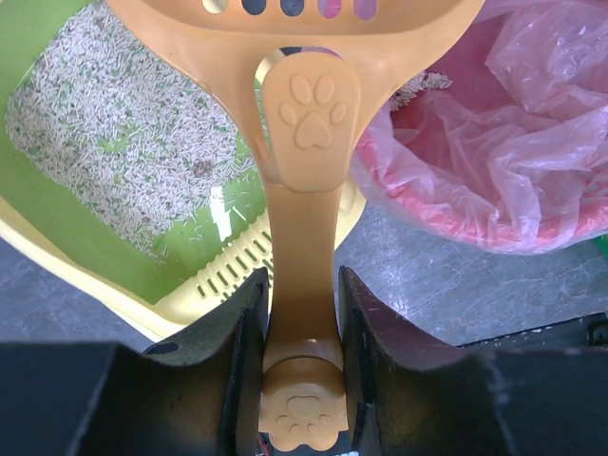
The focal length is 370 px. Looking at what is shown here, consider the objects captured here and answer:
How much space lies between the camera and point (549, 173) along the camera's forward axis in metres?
0.251

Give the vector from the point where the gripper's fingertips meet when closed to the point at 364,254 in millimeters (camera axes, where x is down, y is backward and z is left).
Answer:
(12, -310, -69)

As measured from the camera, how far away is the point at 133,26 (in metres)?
0.086

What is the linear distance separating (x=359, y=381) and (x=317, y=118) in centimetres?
6.5

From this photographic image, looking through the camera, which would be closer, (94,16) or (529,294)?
(94,16)

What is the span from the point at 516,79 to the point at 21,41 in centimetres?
44.8

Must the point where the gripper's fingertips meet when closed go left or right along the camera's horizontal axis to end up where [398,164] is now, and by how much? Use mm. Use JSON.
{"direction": "right", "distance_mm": 55}

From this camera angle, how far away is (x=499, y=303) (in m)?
0.487

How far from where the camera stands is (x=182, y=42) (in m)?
0.088

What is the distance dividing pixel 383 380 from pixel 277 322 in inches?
2.28

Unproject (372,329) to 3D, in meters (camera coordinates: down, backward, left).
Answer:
(0.024, -0.088, -0.015)

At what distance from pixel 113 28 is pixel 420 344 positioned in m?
0.443

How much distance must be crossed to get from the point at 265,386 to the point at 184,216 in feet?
1.129

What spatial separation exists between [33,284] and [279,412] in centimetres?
44.6

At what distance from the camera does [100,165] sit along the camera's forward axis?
1.332 ft

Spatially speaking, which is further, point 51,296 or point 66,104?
point 51,296

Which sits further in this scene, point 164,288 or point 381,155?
point 164,288

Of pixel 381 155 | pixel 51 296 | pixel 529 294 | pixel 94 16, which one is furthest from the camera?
pixel 529 294

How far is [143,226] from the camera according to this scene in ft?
1.398

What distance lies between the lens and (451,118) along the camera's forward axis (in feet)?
1.117

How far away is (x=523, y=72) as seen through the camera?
0.289 m

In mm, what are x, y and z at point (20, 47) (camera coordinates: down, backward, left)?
(-175, -355, 279)

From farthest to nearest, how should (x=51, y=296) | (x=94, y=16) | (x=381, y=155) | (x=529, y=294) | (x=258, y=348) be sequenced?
(x=529, y=294), (x=51, y=296), (x=94, y=16), (x=381, y=155), (x=258, y=348)

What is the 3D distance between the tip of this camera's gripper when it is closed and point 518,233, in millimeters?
152

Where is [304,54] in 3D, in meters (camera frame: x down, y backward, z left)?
(-0.040, -0.086, 0.001)

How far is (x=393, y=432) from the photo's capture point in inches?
2.53

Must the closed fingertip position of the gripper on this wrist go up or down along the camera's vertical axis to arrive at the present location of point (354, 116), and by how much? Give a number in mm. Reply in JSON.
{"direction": "up", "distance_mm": 48}
